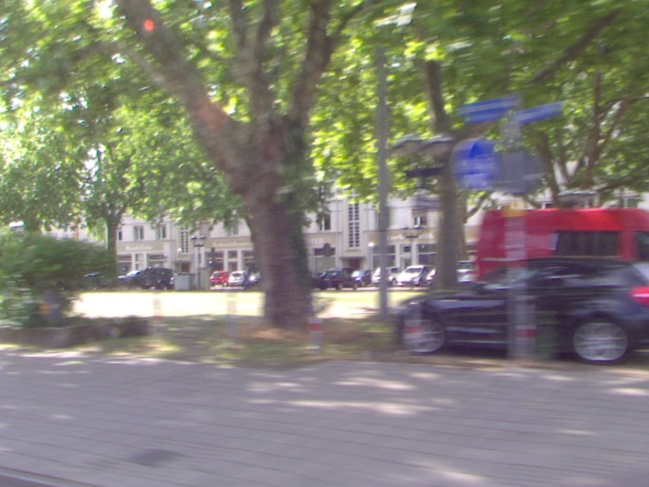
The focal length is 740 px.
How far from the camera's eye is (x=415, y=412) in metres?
7.10

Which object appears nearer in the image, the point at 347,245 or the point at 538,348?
the point at 538,348

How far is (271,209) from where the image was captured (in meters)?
13.9

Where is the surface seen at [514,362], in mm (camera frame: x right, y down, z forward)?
(2653, 1594, 10181)

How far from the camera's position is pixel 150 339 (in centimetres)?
1322

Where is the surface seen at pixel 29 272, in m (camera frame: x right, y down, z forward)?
(-5.69, 0.54, 14.42)

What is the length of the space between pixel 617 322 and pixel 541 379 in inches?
70.8

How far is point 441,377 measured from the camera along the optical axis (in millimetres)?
9002

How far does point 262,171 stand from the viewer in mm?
13832

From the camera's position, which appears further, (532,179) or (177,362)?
(177,362)

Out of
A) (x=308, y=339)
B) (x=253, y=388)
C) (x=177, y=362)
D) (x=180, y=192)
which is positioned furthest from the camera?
(x=180, y=192)

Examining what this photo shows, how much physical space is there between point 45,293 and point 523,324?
8590 mm

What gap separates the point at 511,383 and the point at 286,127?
7.45m

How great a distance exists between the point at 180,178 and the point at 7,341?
33.7 m

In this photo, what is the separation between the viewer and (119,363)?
10.7m

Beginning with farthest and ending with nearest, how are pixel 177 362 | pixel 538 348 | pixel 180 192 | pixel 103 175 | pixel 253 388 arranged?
pixel 103 175
pixel 180 192
pixel 177 362
pixel 538 348
pixel 253 388

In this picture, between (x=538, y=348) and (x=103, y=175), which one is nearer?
(x=538, y=348)

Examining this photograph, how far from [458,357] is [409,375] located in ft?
6.04

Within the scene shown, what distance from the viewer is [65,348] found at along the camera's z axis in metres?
12.9

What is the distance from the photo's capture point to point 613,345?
9570 millimetres

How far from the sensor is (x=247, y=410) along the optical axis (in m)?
7.47

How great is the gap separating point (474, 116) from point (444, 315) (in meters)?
2.85

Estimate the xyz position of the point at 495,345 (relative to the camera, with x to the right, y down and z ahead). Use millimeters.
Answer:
(2426, 1382, 10351)
